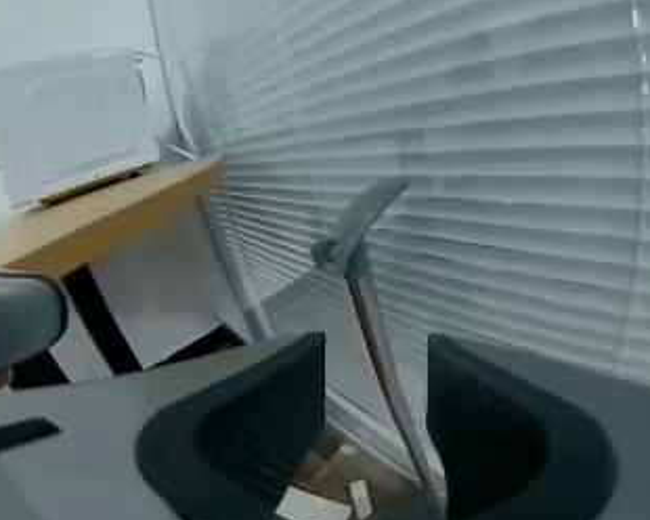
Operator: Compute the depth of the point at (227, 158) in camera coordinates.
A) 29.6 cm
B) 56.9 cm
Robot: B) 56.9 cm
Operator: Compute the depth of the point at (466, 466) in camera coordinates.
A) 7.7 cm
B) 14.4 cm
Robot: A) 7.7 cm
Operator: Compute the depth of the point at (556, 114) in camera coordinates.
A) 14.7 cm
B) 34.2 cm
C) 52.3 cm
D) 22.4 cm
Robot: A) 14.7 cm
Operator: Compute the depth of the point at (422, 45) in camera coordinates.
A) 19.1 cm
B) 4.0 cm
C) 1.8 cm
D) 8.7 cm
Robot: A) 19.1 cm
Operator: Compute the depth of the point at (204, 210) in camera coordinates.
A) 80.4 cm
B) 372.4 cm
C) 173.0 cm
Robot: A) 80.4 cm
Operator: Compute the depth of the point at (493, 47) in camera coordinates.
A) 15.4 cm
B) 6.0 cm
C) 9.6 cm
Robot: A) 15.4 cm
